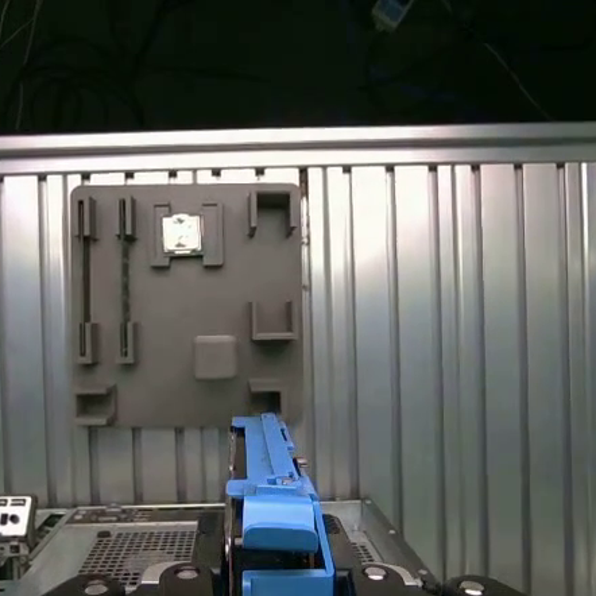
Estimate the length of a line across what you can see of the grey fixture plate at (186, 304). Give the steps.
True size ~ 21.7 cm
Opposite edges: (188, 185), (188, 426)
Size in the image = 426 - 185 = 241 px
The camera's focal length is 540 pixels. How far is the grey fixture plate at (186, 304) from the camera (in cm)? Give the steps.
Depth = focal length * true size / size in the image = 540 * 21.7 / 241 = 48.6 cm
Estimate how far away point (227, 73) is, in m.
1.315
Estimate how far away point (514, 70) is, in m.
1.311
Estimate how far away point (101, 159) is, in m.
0.486
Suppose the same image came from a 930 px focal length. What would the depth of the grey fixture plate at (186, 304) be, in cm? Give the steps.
Depth = focal length * true size / size in the image = 930 * 21.7 / 241 = 83.7 cm
